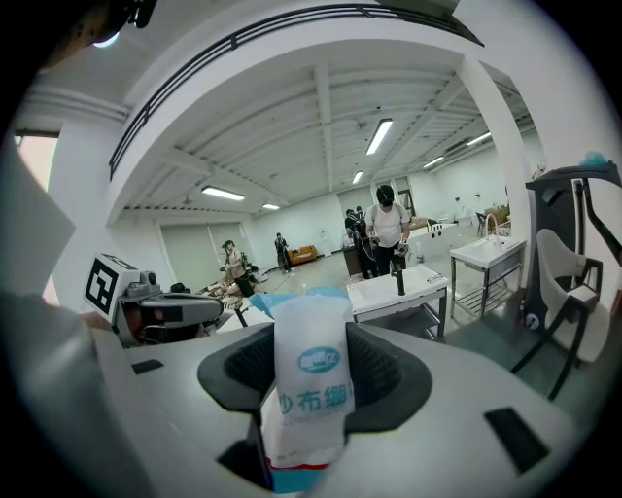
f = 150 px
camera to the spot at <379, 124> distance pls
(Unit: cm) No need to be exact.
184 centimeters
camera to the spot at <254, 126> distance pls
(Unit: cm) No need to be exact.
167 centimeters
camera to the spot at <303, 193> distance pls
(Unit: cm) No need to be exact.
551 centimeters
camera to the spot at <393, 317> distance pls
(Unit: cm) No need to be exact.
118 centimeters
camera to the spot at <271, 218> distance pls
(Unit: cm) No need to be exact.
578 centimeters
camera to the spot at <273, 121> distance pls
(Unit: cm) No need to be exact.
168 centimeters
